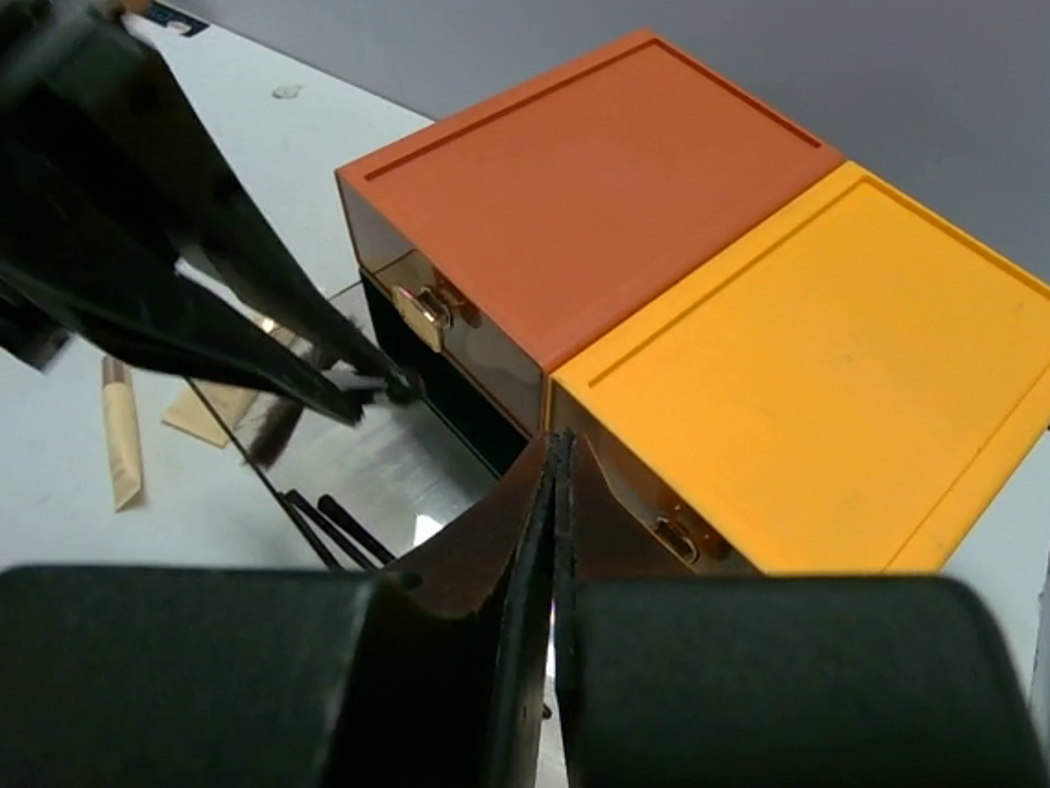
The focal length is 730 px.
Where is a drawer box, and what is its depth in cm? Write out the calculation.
Position in the image: (838, 388)
Opposite edges: (685, 278), (986, 504)
Size in the image = √((986 − 685)² + (504 − 278)²) = 376 px
Real size ≈ 16.1 cm
Depth = focal length × real size ÷ size in the image = 730 × 16.1 ÷ 376 = 31.3 cm
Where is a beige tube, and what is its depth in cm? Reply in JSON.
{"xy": [120, 419], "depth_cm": 51.2}
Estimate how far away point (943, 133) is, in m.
0.523
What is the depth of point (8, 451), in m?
0.505
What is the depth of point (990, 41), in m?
0.467
